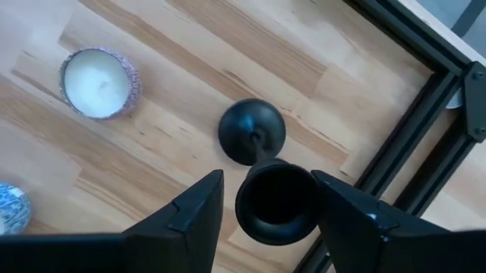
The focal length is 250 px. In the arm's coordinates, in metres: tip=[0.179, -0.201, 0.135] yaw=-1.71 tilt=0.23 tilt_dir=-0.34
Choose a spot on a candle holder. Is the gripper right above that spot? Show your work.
Candle holder: at (277, 209)
Going straight down, the gripper lands at: (271, 177)
Error right in the picture ≈ 0.000 m
Error up in the picture ≈ -0.010 m
Picture right, in the arm's axes = (cos(yaw), sin(yaw)) = (cos(-1.71), sin(-1.71)) = (-0.139, -0.990)
Picture up, in the arm's axes = (-sin(yaw), cos(yaw)) = (0.990, -0.139)
Move = error right * picture right + error up * picture up = 0.000 * (-0.139, -0.990) + (-0.010) * (0.990, -0.139) = (-0.010, 0.001) m
Target = tip + move = (0.179, -0.201) + (-0.010, 0.001) = (0.169, -0.200) m
Length of the move = sqrt((-0.010)^2 + 0.001^2) = 0.010 m
Lined up (within 0.02 m)? 0.010 < 0.02, so yes
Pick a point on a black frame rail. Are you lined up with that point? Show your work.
Black frame rail: at (385, 12)
Going straight down, the gripper lands at: (271, 177)
Error right in the picture ≈ 0.128 m
Error up in the picture ≈ 0.120 m
Picture right, in the arm's axes = (cos(yaw), sin(yaw)) = (cos(-1.71), sin(-1.71)) = (-0.139, -0.990)
Picture up, in the arm's axes = (-sin(yaw), cos(yaw)) = (0.990, -0.139)
Move = error right * picture right + error up * picture up = 0.128 * (-0.139, -0.990) + 0.120 * (0.990, -0.139) = (0.101, -0.143) m
Target = tip + move = (0.179, -0.201) + (0.101, -0.143) = (0.280, -0.344) m
Length of the move = sqrt(0.101^2 + (-0.143)^2) = 0.175 m
Lined up (within 0.02 m)? 0.175 >= 0.02, so no
